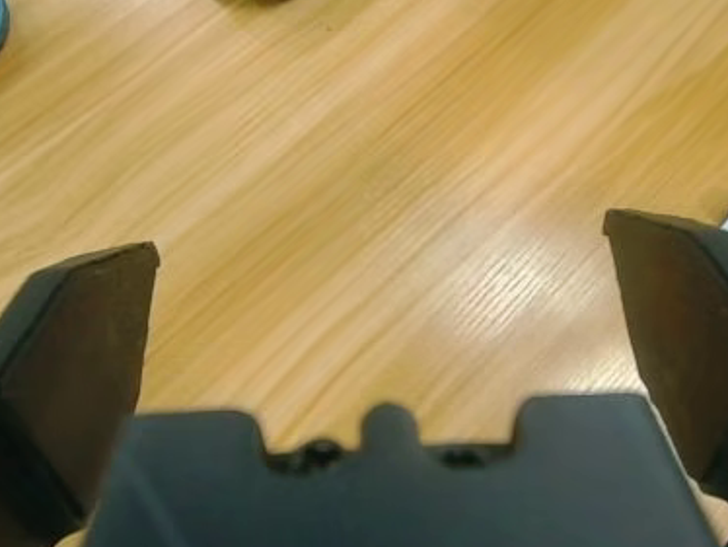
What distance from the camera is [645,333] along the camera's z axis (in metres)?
0.105

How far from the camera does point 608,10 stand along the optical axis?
1.261ft

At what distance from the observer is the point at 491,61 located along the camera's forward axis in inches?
14.46

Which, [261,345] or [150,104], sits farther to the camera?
[150,104]

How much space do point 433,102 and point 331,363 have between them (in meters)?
0.171

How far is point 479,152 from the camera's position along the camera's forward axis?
350 mm

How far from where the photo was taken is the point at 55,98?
1.112 feet

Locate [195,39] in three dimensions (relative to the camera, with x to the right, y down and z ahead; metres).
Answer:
(-0.102, -0.142, 0.356)

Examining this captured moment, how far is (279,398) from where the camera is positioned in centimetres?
30.4

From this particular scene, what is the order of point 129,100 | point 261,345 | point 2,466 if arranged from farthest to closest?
point 129,100, point 261,345, point 2,466

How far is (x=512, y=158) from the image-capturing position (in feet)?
1.149

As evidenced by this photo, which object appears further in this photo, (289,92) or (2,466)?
(289,92)

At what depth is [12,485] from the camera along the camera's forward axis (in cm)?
8.0

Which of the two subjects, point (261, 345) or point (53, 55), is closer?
point (261, 345)

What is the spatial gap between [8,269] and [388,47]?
0.831 feet

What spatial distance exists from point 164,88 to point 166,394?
17.8 cm

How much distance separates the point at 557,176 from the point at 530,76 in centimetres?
6.9

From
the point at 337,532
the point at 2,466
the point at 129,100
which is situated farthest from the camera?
the point at 129,100

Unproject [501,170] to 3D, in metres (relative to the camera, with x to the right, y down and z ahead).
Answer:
(0.083, -0.062, 0.348)

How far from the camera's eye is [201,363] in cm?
30.6

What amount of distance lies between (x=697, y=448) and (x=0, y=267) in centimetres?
33.4

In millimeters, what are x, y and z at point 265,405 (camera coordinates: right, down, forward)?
(-52, 70, 303)

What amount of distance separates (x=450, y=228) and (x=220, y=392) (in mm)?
157
